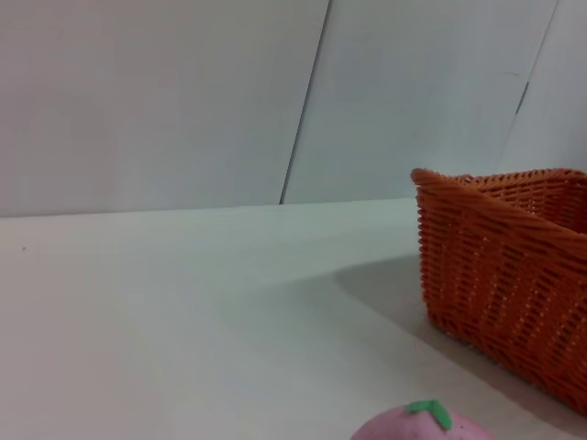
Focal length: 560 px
Compared with the spot at (514, 214), is the spot at (321, 308) closer to the camera? Return a boolean.
False
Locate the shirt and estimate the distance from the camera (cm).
I can't see the shirt here.
Give a pixel on the basket, and its distance along the optical axis in cm.
(504, 275), 32 cm
